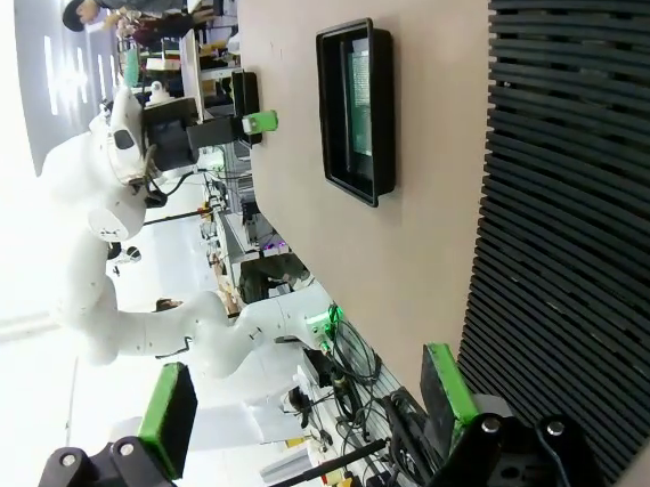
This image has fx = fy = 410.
Could you estimate how far the spot at pixel (x=55, y=8) is from the camera? Roughly is fine. Answer: around 12 feet
The spot at pixel (x=72, y=381) closer than 7.2 feet to the lens? (Y/N) Answer: N
Now find how far the spot at pixel (x=391, y=480) is from the spot at pixel (x=55, y=8). Roughly is fine. Answer: around 18 feet
depth of the spot at pixel (x=46, y=26)
Roughly is fine. Answer: around 11 feet
